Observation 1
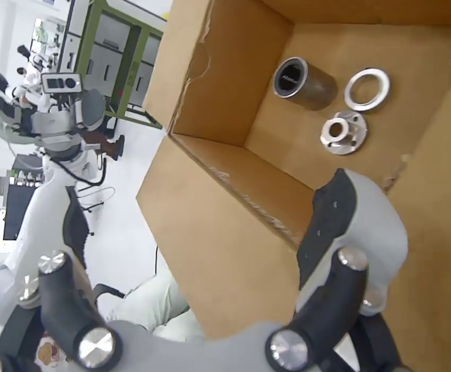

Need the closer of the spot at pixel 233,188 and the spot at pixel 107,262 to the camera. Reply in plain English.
Of the two, the spot at pixel 233,188 and the spot at pixel 107,262, the one nearest the camera is the spot at pixel 233,188.
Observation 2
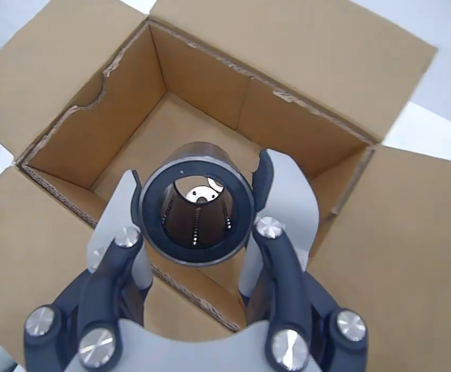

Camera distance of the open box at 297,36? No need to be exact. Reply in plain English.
The camera is separated from the open box at 297,36 by 28 centimeters.
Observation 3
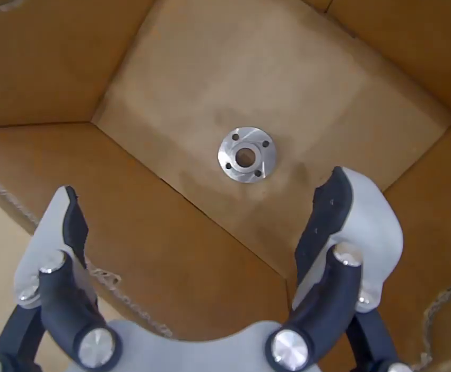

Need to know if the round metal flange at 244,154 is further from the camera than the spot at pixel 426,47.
yes
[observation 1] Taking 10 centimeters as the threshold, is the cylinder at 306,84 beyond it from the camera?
yes
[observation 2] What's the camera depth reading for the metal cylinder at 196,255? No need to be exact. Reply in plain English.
The image puts the metal cylinder at 196,255 at a depth of 11 centimeters.
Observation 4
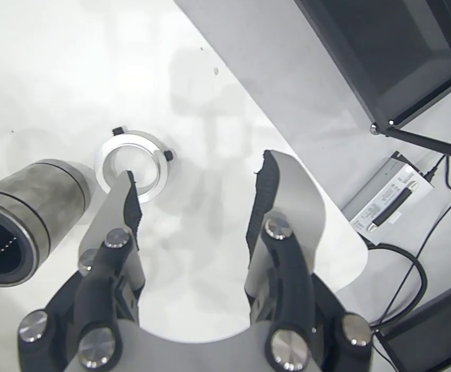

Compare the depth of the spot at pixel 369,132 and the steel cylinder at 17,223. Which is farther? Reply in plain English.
For the spot at pixel 369,132 versus the steel cylinder at 17,223, the deeper object is the spot at pixel 369,132.
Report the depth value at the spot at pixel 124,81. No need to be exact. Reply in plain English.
The estimated depth of the spot at pixel 124,81 from the camera is 15 centimeters.
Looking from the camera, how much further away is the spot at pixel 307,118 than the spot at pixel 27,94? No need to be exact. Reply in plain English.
With the spot at pixel 27,94 set to zero depth, the spot at pixel 307,118 sits at 60 centimeters.
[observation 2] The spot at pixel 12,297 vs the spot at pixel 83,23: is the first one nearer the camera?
yes
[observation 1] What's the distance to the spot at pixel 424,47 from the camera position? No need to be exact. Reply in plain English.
The camera's distance to the spot at pixel 424,47 comes out to 27 centimeters.
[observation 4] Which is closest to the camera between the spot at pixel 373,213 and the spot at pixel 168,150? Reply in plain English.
Of the two, the spot at pixel 373,213 and the spot at pixel 168,150, the one nearest the camera is the spot at pixel 168,150.
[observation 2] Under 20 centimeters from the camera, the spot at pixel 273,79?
no
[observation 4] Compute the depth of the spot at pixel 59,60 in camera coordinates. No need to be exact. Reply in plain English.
The depth of the spot at pixel 59,60 is 14 centimeters.
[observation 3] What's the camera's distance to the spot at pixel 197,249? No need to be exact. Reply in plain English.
The z-distance from the camera to the spot at pixel 197,249 is 23 centimeters.
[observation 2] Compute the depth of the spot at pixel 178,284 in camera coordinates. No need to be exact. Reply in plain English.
The image puts the spot at pixel 178,284 at a depth of 24 centimeters.
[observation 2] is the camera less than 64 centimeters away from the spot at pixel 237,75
yes
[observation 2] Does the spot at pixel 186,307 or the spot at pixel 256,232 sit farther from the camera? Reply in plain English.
Comparing the spot at pixel 186,307 with the spot at pixel 256,232, the object at greater depth is the spot at pixel 186,307.
